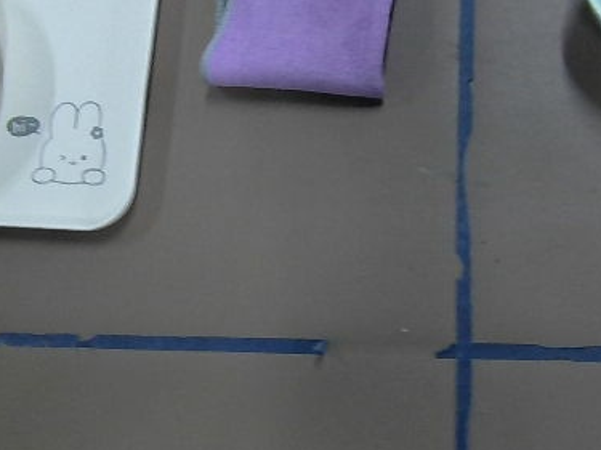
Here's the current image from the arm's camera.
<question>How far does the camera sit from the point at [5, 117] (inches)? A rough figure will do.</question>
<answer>It's roughly 23 inches from the lens.</answer>
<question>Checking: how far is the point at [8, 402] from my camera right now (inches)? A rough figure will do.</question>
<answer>I'd say 21 inches.</answer>
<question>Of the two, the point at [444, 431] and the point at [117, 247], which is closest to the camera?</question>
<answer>The point at [444, 431] is the nearer one.</answer>
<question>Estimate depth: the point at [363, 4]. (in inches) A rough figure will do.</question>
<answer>It's roughly 20 inches from the lens.</answer>
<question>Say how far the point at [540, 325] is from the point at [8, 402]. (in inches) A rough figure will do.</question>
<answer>I get 15 inches.</answer>
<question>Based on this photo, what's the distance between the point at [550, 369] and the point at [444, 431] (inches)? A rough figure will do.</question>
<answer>I get 3 inches.</answer>
